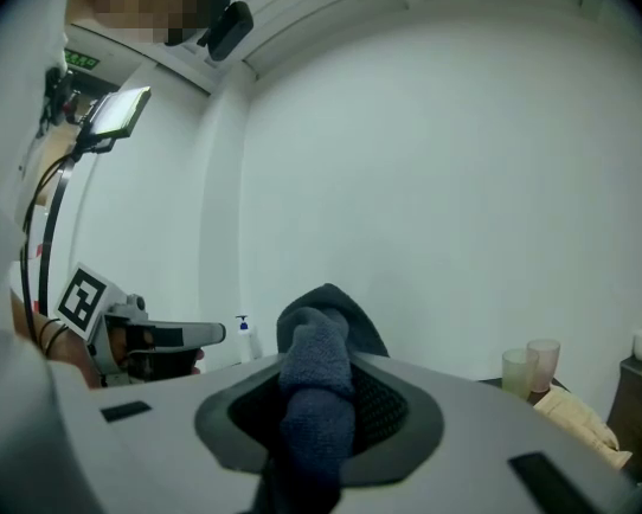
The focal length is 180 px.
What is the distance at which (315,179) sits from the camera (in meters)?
0.665

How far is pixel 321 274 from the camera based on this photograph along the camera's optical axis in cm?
60.1

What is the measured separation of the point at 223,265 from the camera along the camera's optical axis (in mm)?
737

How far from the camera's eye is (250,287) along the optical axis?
762 millimetres

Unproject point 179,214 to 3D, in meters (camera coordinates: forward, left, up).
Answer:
(0.808, 0.763, 0.237)

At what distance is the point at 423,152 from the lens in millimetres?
481

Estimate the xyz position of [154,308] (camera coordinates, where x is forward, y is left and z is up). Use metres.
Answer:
(0.681, 0.840, -0.249)

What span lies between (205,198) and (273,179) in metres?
0.320

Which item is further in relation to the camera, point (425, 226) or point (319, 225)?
point (319, 225)

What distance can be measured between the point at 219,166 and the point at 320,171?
54.4cm

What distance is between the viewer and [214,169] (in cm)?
76.4

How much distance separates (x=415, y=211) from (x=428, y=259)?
145 mm

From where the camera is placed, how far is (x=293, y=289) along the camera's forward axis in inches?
25.54

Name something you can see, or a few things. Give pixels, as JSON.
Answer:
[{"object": "cloth", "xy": [318, 393]}]

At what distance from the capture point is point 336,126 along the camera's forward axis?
65.1 centimetres

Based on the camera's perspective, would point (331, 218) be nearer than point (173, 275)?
Yes

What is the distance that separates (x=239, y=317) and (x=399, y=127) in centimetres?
94.1

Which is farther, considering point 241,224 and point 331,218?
point 241,224
